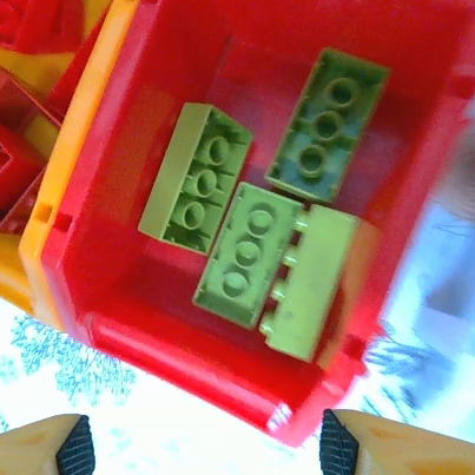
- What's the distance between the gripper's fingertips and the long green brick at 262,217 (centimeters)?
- around 14.2 cm
